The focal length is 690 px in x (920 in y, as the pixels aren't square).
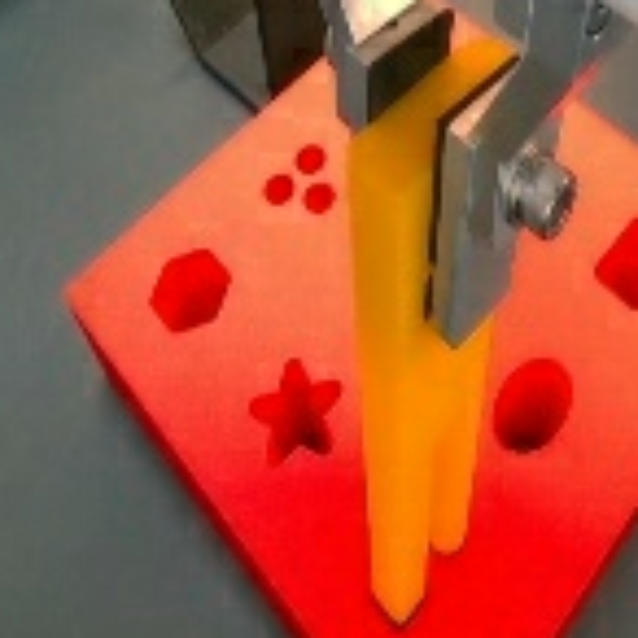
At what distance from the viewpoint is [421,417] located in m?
0.165

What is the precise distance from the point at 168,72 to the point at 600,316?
0.990ft

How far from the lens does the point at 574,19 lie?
0.093m

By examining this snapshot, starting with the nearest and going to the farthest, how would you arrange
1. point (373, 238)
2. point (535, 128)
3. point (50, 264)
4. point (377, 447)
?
point (535, 128)
point (373, 238)
point (377, 447)
point (50, 264)

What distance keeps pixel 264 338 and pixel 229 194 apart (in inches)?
2.65

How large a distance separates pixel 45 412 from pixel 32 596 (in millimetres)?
72

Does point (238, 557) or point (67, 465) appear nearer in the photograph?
point (238, 557)

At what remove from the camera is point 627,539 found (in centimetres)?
28.3

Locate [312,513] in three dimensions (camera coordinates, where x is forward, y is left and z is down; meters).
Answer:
(0.255, 0.002, 0.055)

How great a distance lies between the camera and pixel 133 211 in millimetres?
405

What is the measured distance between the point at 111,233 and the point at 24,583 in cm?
15.3

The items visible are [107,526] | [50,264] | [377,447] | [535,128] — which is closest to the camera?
[535,128]

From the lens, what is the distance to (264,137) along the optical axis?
34.9 cm

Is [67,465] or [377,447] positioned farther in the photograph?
[67,465]

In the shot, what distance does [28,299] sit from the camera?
384 mm

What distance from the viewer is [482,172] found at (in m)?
0.112

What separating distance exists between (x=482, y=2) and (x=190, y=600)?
341 mm

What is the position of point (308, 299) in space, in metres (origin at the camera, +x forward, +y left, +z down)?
(0.300, 0.004, -0.006)

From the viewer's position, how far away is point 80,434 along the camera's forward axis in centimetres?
34.1

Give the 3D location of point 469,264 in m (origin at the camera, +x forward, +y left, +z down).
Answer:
(0.127, -0.028, -0.008)

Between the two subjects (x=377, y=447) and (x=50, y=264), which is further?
(x=50, y=264)

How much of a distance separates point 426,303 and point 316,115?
22.3 cm

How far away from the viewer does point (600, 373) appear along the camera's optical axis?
267 mm
